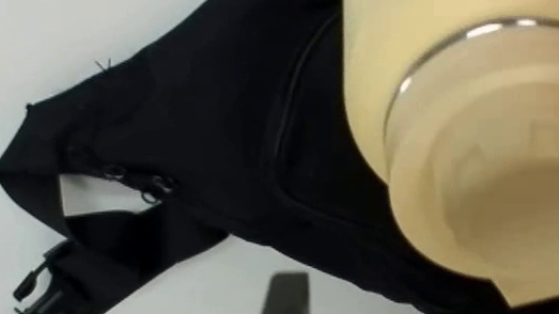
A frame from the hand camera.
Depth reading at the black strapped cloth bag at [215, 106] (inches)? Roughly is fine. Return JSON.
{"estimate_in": 16}
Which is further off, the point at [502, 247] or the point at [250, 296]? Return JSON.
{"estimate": "point at [250, 296]"}
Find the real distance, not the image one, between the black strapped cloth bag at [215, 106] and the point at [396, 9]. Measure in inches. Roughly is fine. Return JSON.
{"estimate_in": 8}
